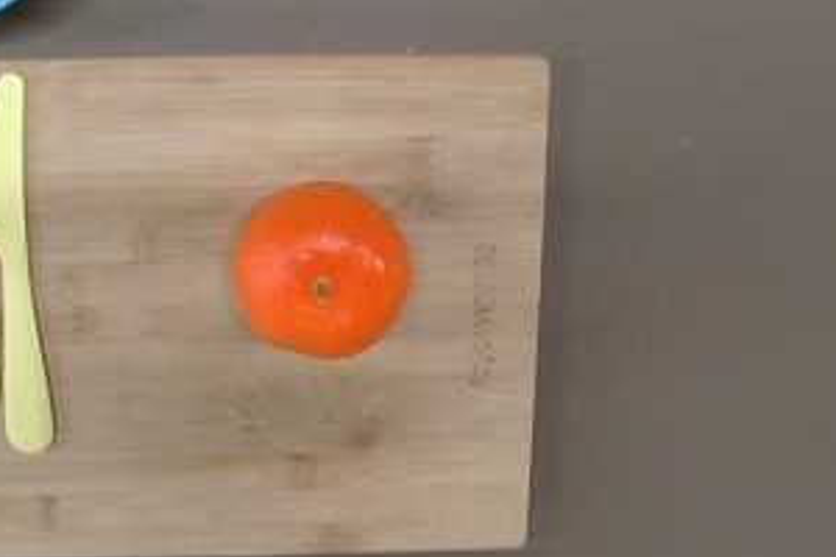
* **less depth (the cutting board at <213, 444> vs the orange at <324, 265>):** The orange.
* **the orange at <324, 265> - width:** 7.2 centimeters.
